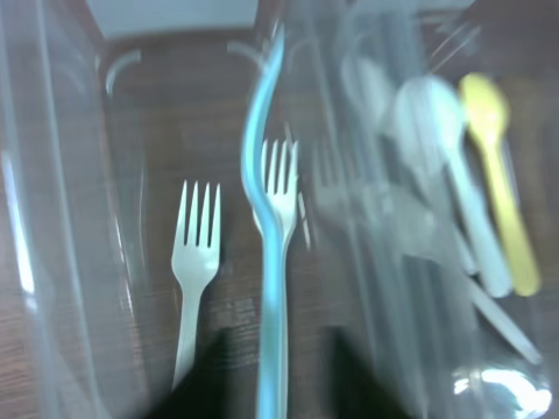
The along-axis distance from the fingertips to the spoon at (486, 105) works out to 19.8 cm.
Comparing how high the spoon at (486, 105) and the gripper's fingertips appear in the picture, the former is higher.
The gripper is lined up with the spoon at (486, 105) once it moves 14.2 cm right and 2.3 cm up.
